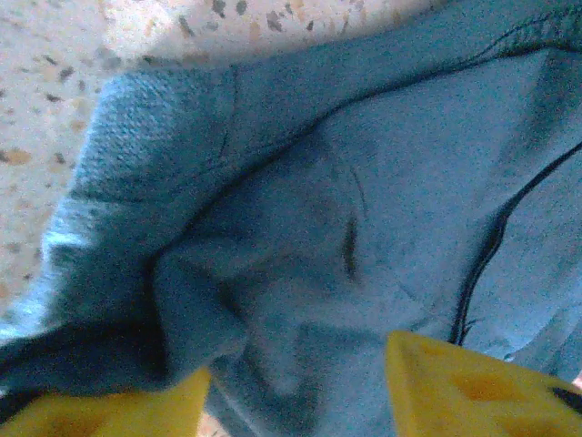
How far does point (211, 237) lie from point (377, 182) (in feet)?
0.150

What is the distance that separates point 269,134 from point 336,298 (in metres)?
0.051

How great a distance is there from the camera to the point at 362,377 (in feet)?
0.387

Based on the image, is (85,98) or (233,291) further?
(233,291)

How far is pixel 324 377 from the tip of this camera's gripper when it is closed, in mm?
20

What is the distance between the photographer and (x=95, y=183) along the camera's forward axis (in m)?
0.062

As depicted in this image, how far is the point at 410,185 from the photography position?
101 millimetres

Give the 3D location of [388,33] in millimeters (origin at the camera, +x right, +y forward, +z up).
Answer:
(24, 86, 45)

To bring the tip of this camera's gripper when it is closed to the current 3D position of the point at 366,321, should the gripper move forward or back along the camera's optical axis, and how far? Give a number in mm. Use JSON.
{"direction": "forward", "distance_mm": 19}

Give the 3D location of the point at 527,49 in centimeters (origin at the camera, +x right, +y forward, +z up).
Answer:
(7.5, 11.2, 5.4)

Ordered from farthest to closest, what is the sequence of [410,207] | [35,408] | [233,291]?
[410,207] > [233,291] > [35,408]

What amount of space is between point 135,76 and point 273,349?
0.071m

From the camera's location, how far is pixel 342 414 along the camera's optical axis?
0.117 metres

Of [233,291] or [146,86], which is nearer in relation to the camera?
[146,86]

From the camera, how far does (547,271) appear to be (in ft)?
0.516

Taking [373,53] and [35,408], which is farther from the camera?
[373,53]

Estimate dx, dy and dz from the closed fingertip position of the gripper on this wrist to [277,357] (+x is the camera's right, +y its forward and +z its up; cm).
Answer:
(-0.5, 0.2, -0.3)

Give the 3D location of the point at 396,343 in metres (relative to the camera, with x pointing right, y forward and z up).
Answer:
(0.024, 0.081, -0.029)

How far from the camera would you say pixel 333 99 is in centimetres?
8.1

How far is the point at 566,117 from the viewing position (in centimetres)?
12.3

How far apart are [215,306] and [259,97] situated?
44mm

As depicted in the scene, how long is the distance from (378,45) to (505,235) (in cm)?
9.6

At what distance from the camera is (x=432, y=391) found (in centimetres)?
6.3

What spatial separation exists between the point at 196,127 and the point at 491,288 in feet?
0.446

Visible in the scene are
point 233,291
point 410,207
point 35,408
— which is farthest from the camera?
point 410,207

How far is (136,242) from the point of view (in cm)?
6.7

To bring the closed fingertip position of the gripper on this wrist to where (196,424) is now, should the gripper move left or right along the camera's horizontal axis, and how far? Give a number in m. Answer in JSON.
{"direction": "left", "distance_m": 0.024}
